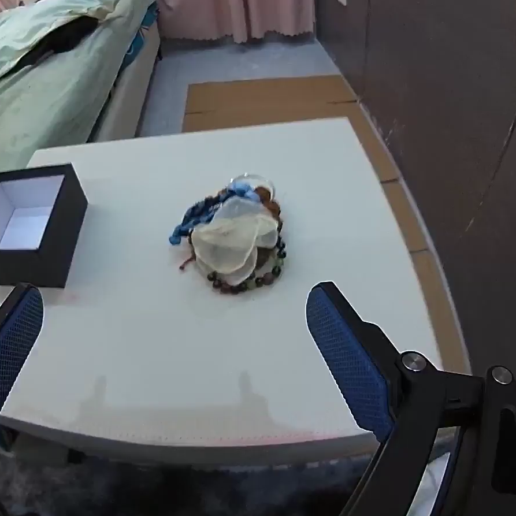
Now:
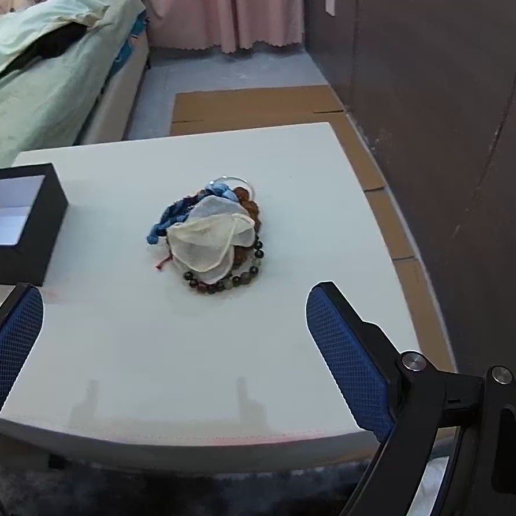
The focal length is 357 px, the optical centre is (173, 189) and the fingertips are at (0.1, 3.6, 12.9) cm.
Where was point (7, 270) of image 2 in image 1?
[28, 273]
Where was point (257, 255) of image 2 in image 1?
[279, 255]
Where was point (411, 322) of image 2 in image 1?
[426, 314]
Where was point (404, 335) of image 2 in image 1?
[420, 328]
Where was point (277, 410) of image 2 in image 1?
[284, 407]
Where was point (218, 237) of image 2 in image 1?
[242, 238]
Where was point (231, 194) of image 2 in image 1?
[253, 194]
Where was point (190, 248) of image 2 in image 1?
[214, 249]
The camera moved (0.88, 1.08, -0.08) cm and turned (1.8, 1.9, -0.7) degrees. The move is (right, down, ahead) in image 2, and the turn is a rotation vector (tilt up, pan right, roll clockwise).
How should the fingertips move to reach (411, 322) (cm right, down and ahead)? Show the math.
In image 1: (426, 314)
Lens distortion: too large to triangulate
Depth ≈ 21.6 cm
Right of the camera ≈ 18.4 cm
Down from the camera ≈ 10.2 cm
From the fingertips = (right, down, depth) - fingertips = (18.4, 10.2, 21.6) - (0.1, 3.6, 12.9) = (18.3, 6.6, 8.7) cm
Between the fingers? no
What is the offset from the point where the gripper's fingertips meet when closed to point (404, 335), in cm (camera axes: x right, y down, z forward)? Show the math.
In image 1: (420, 328)
Lens distortion: too large to triangulate
Depth ≈ 21.0 cm
Right of the camera ≈ 17.4 cm
Down from the camera ≈ 10.9 cm
From the fingertips = (right, down, depth) - fingertips = (17.4, 10.9, 21.0) - (0.1, 3.6, 12.9) = (17.3, 7.3, 8.1) cm
Between the fingers? no
